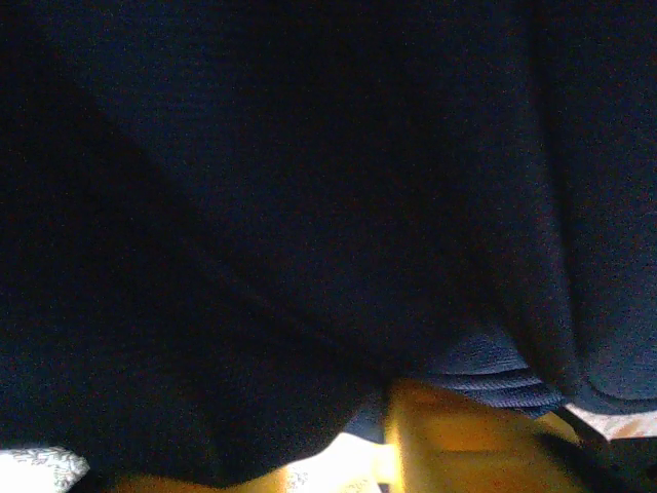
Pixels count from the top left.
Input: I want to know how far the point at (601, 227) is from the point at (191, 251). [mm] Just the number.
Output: 93
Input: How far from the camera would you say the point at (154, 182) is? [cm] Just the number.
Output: 7.8
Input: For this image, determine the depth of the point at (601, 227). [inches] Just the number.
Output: 3.6
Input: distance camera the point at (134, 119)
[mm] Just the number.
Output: 74
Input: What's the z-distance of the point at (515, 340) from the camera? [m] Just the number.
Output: 0.107
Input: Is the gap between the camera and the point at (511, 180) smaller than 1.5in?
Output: nope
